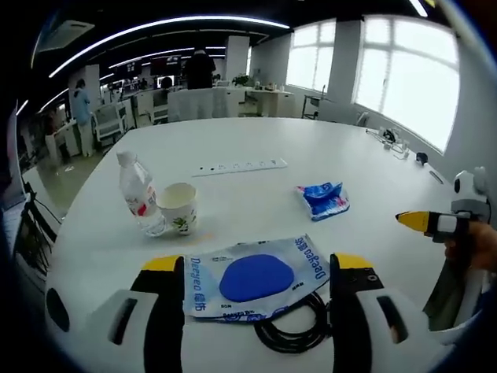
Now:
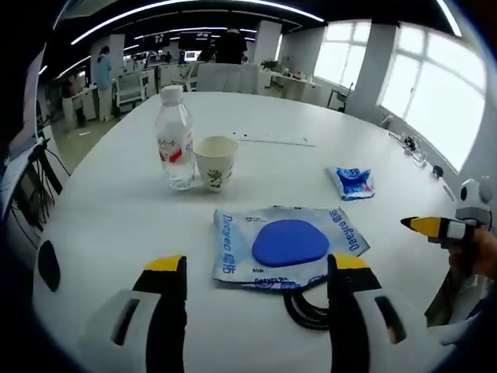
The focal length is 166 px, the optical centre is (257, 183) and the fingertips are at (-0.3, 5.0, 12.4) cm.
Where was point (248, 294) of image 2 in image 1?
[221, 326]
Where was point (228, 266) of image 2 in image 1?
[199, 304]
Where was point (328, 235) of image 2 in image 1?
[292, 266]
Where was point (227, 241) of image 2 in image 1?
[197, 282]
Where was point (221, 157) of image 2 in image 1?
[180, 207]
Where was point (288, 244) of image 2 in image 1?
[252, 279]
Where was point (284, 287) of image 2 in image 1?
[250, 319]
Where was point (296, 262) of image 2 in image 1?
[261, 295]
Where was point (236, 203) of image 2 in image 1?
[203, 244]
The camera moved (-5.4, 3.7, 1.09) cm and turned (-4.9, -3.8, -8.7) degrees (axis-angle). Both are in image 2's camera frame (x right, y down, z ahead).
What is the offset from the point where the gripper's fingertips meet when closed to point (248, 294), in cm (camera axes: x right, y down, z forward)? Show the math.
Match in image 1: (221, 326)
Lens distortion: too large to triangulate
Estimated depth ≈ 17.2 cm
Right of the camera ≈ -1.0 cm
Down from the camera ≈ 13.7 cm
From the fingertips = (right, down, depth) - fingertips = (-1.0, 13.7, 17.2) - (-0.3, 5.0, 12.4) = (-0.7, 8.7, 4.8) cm
Would the fingertips close on that exact spot? no
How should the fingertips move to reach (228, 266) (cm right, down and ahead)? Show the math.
Match in image 1: (199, 304)
Lens distortion: too large to triangulate
Estimated depth ≈ 17.7 cm
Right of the camera ≈ -3.4 cm
Down from the camera ≈ 9.7 cm
From the fingertips = (right, down, depth) - fingertips = (-3.4, 9.7, 17.7) - (-0.3, 5.0, 12.4) = (-3.1, 4.7, 5.3) cm
Would the fingertips close on that exact spot? no
